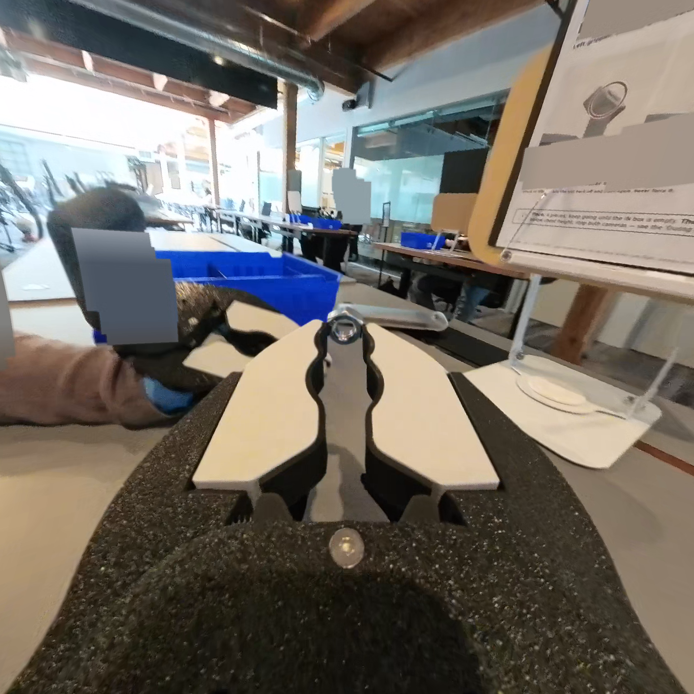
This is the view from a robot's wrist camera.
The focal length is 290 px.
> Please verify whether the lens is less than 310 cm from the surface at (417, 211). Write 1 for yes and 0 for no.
0
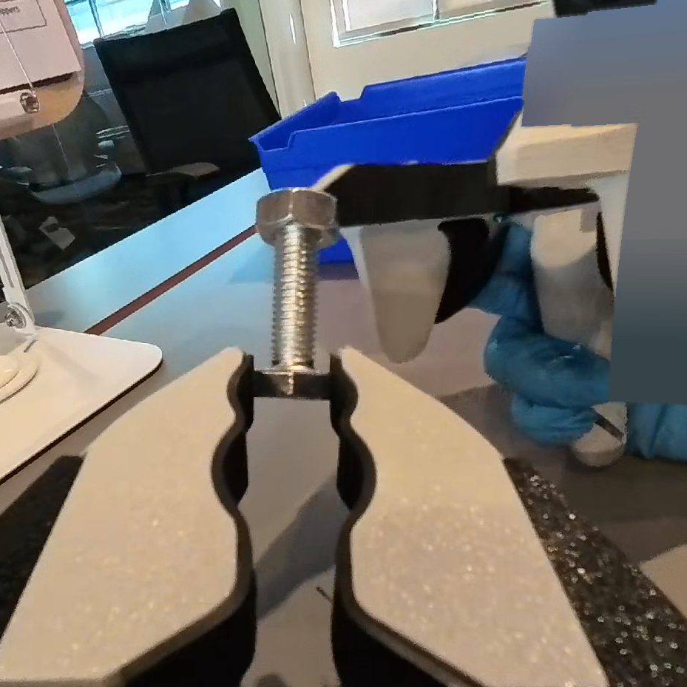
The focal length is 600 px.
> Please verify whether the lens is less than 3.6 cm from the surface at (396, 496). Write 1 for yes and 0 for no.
0
